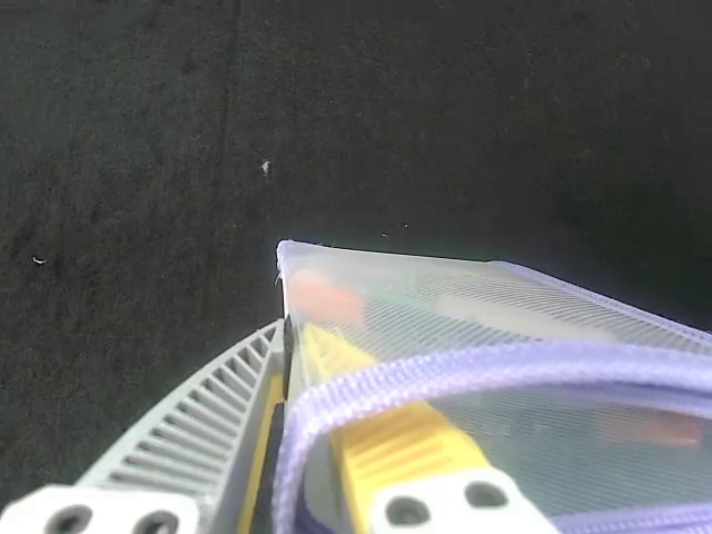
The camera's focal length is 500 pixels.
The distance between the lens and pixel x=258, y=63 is thirty-two centimetres.
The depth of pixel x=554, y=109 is thirty-two centimetres.
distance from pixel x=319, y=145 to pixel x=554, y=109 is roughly fifteen centimetres
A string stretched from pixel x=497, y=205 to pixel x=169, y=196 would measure twenty centimetres.
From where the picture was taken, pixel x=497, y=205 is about thirty-one centimetres away.
